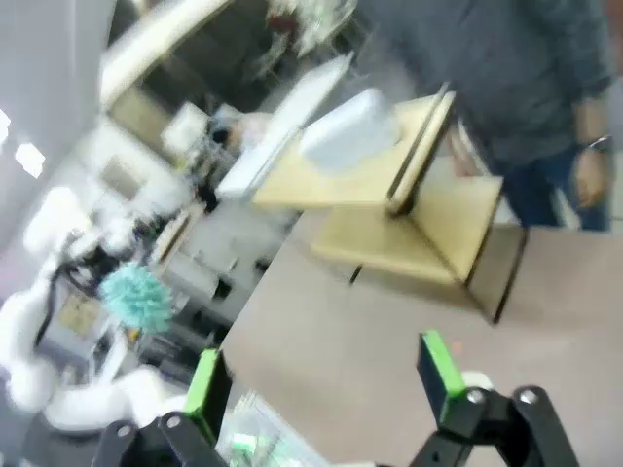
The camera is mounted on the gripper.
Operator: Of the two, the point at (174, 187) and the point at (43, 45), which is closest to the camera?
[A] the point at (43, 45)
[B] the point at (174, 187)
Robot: A
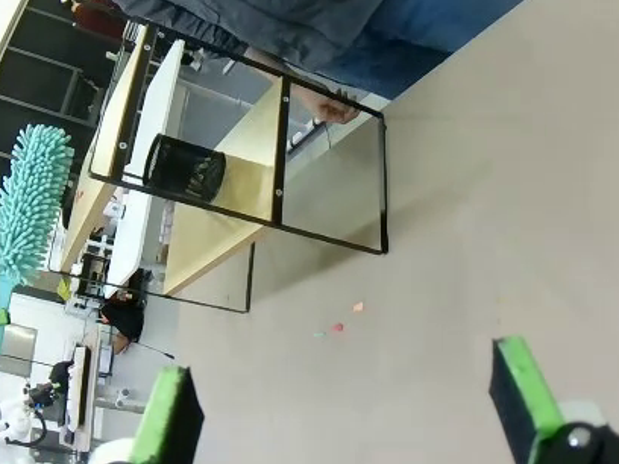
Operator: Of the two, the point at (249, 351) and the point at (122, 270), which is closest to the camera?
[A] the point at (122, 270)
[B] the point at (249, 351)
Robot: B
